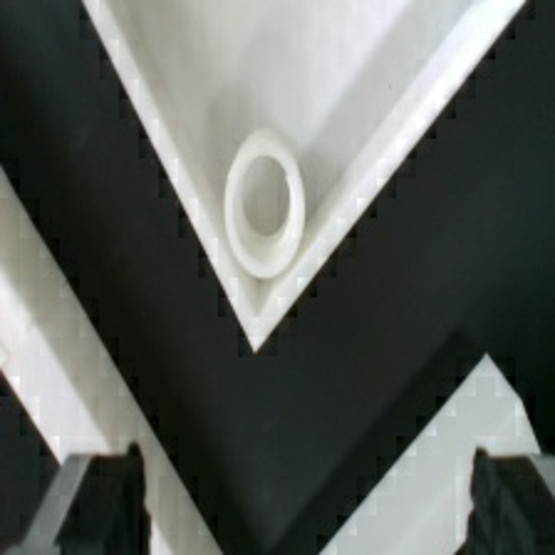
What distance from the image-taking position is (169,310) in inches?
7.58

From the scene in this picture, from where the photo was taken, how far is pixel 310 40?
174mm

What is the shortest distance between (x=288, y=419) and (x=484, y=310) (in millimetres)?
105

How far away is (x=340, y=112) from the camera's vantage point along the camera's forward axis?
0.180m

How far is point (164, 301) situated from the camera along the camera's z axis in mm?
192

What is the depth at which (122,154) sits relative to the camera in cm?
18.0

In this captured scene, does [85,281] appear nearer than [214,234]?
No

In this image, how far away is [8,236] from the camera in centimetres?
16.9

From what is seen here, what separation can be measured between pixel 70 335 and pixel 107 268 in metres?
0.024

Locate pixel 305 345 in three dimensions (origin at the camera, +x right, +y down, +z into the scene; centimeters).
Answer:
(1.2, 2.1, 19.9)

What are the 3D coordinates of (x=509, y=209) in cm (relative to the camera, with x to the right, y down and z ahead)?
(11.1, -1.7, 19.2)

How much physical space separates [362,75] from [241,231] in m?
0.068

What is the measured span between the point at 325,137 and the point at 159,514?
0.123 metres

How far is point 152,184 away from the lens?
0.182 m

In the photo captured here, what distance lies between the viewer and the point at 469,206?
190 mm

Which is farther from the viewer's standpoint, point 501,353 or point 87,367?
point 501,353

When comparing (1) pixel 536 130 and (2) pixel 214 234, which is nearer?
(2) pixel 214 234

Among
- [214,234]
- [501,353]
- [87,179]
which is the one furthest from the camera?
[501,353]

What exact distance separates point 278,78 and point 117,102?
0.237ft

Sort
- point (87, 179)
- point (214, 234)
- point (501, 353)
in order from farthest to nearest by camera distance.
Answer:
point (501, 353) > point (87, 179) > point (214, 234)

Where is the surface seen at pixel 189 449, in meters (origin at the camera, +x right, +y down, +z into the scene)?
(-0.048, 0.052, 0.205)

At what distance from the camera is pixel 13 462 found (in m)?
0.205

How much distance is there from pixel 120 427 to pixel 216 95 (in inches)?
3.72
